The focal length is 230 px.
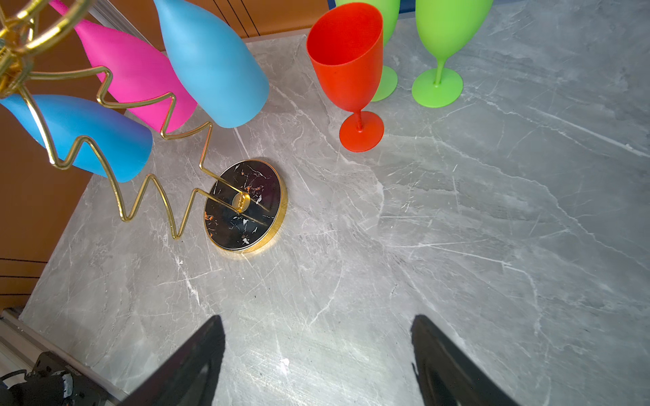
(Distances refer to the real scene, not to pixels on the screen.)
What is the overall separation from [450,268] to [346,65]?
254 mm

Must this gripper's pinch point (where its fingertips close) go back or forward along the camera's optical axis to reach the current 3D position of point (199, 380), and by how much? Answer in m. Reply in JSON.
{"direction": "back", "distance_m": 0.017}

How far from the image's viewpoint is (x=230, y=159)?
461 mm

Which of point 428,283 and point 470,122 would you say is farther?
point 470,122

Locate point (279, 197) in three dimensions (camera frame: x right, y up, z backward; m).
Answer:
(-0.061, -0.002, -0.370)

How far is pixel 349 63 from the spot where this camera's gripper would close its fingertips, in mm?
219

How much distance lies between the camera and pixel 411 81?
0.39m

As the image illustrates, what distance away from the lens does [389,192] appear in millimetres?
338

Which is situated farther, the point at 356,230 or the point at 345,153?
the point at 345,153

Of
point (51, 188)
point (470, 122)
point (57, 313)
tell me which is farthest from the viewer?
point (51, 188)

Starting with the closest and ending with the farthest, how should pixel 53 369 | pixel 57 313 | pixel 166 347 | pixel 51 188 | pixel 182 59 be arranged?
pixel 182 59
pixel 166 347
pixel 53 369
pixel 57 313
pixel 51 188

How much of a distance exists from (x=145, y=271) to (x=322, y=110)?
1.447 ft

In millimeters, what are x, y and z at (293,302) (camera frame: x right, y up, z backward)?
(-34, -143, -329)

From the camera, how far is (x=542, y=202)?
10.89 inches

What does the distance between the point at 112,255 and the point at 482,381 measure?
0.63 m

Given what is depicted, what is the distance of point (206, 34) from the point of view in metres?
0.21

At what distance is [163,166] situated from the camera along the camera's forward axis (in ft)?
1.70

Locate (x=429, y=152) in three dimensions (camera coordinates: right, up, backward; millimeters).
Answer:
(167, 61, -339)

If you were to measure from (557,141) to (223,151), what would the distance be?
1.757ft

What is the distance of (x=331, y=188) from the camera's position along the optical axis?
369 millimetres

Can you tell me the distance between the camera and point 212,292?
1.228 feet

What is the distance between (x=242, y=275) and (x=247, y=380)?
0.434 ft

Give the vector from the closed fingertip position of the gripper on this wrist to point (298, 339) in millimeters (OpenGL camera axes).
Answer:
(-25, -132, -217)

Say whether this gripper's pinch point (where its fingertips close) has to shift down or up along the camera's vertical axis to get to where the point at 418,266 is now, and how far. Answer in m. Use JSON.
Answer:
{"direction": "down", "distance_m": 0.034}

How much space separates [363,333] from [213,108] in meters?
0.31

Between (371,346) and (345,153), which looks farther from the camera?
(345,153)

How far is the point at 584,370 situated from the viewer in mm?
222
